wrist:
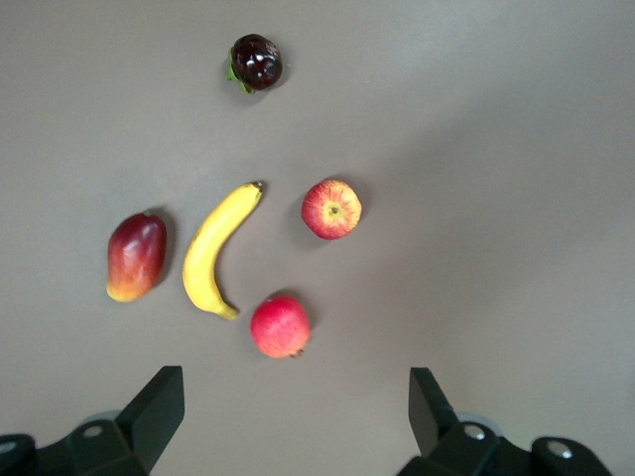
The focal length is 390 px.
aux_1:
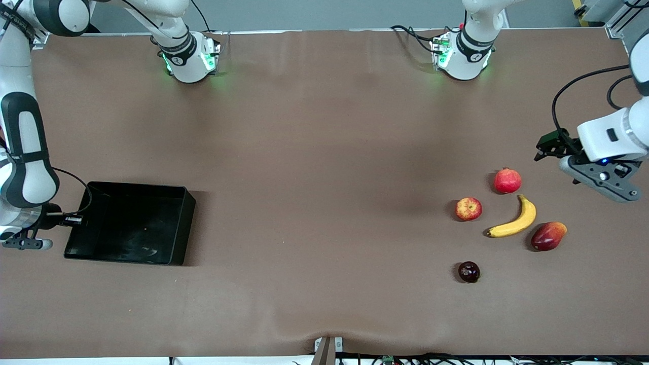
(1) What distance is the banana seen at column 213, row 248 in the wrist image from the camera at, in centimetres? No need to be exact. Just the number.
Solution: 49
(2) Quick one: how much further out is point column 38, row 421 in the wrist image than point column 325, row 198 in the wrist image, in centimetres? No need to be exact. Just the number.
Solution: 10
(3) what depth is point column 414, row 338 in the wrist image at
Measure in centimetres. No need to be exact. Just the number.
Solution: 57
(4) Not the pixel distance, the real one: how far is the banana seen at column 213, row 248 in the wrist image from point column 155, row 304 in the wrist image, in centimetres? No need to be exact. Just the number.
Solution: 13
